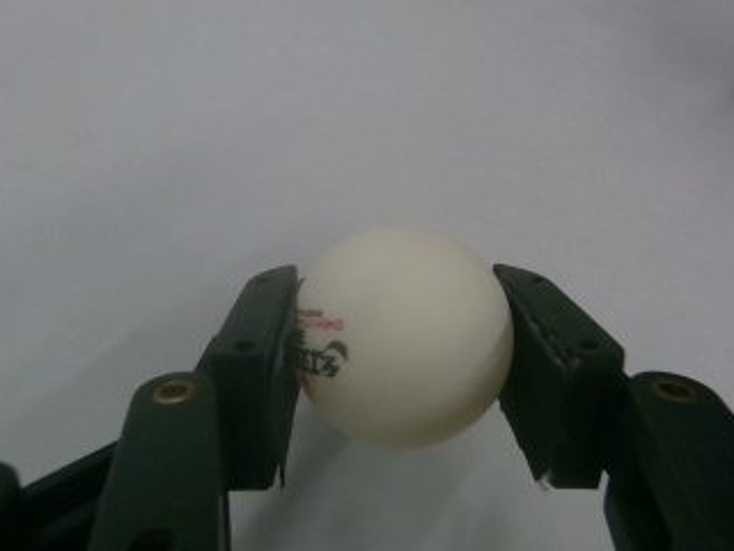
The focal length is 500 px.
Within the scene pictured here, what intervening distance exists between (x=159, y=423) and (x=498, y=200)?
148 millimetres

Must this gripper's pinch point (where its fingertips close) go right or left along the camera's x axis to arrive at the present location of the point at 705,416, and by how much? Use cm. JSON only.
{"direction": "right", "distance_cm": 3.7}

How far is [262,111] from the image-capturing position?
7.09 inches

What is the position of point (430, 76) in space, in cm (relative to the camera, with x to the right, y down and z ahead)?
(2.6, -8.4, 21.2)

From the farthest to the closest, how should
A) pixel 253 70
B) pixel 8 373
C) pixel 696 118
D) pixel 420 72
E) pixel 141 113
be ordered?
pixel 696 118 → pixel 420 72 → pixel 253 70 → pixel 141 113 → pixel 8 373

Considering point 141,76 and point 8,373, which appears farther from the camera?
point 141,76

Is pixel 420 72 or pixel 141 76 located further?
pixel 420 72

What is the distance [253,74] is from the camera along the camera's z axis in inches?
7.46

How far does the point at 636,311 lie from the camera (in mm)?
168

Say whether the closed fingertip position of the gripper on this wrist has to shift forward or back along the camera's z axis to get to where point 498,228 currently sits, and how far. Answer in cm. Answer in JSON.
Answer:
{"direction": "forward", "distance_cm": 6.0}

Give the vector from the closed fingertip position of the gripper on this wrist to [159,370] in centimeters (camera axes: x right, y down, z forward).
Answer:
(-5.7, 1.6, 0.9)

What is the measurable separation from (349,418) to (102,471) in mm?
36

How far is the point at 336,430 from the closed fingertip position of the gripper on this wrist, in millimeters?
35

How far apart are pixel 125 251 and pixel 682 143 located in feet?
0.760

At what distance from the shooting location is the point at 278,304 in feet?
0.277

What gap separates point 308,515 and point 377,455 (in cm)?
2.2

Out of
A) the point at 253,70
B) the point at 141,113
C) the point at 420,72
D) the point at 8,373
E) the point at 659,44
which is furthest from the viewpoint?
the point at 659,44

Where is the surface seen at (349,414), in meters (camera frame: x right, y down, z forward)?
(-0.003, 0.022, 0.080)

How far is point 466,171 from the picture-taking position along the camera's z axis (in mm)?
186

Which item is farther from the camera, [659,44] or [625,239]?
[659,44]

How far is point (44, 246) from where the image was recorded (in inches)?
5.26

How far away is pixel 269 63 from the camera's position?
195 mm

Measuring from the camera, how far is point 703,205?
0.205 meters

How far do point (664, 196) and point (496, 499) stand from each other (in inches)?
5.75

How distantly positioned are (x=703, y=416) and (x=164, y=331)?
0.379 feet

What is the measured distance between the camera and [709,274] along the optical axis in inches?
7.28

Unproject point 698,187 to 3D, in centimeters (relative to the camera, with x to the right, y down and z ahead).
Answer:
(13.7, -3.7, 21.1)
